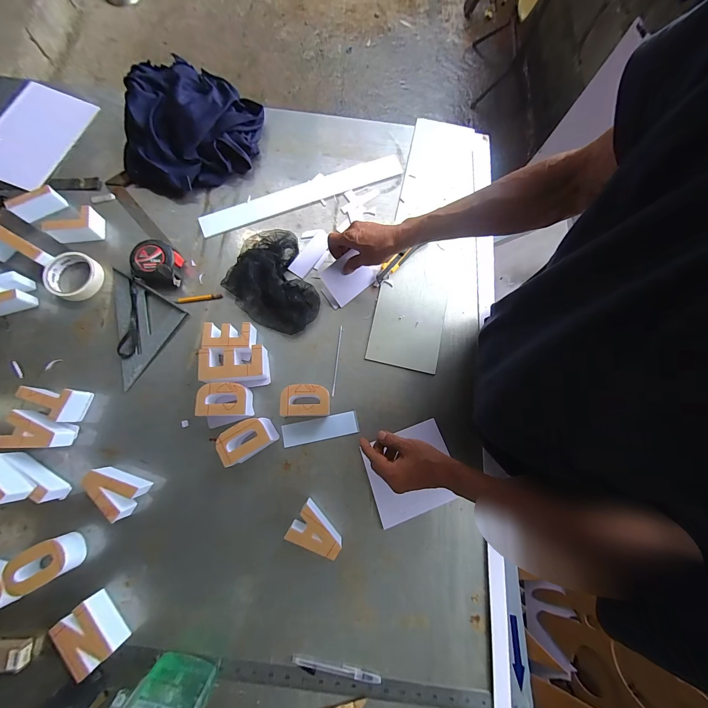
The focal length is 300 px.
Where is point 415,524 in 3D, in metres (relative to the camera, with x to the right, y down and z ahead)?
(0.106, 0.296, 0.526)

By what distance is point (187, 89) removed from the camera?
0.61 meters

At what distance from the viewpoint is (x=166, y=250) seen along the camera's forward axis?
58.3 centimetres

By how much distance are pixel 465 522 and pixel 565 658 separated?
0.98m

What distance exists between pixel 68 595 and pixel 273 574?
0.32m

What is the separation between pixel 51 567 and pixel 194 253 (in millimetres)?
570

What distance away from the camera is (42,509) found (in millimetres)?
507

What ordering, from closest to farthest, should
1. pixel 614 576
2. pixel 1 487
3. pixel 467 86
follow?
pixel 614 576
pixel 1 487
pixel 467 86

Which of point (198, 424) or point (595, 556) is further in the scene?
point (198, 424)

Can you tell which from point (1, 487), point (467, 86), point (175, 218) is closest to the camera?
point (1, 487)

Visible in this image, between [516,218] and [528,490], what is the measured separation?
0.36 metres

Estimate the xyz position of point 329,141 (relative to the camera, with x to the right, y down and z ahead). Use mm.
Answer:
(-56, -489, 701)

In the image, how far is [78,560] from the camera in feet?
1.55

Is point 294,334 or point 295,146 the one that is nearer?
point 294,334

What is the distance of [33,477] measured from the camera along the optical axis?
47.6 centimetres

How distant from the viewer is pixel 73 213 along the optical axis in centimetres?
64.3

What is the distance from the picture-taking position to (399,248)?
0.50 meters

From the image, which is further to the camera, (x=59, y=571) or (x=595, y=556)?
(x=59, y=571)

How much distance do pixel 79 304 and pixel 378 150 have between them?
0.71 m

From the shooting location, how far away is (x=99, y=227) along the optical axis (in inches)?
24.10

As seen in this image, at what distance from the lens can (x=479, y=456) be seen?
1.735 feet

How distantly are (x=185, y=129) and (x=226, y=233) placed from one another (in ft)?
0.66

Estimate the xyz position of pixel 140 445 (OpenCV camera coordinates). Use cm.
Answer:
(-37.6, 16.0, 53.5)
